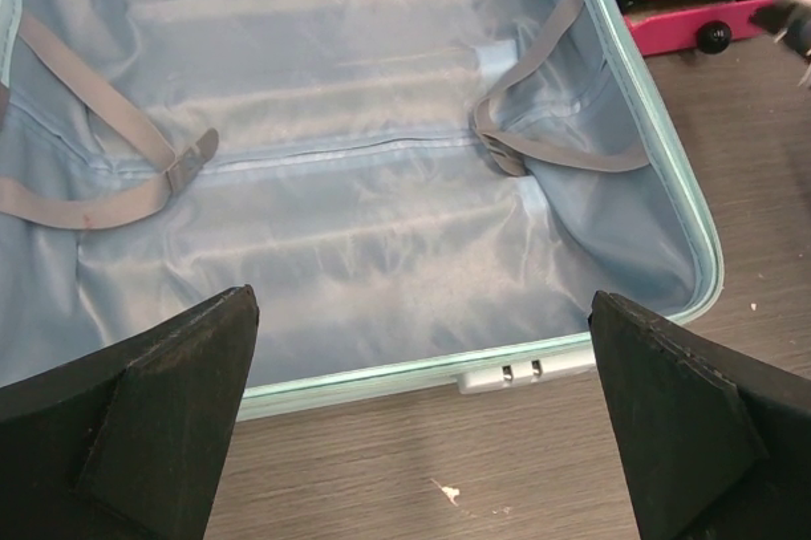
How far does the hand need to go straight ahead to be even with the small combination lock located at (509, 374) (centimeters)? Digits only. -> 6.3
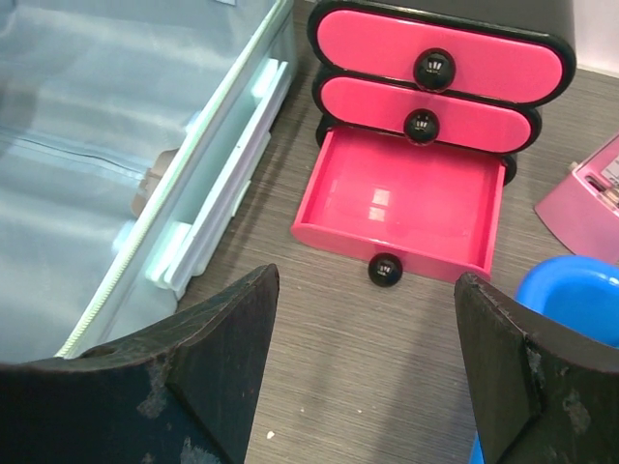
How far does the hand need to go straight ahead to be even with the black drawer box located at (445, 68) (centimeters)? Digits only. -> 19.1
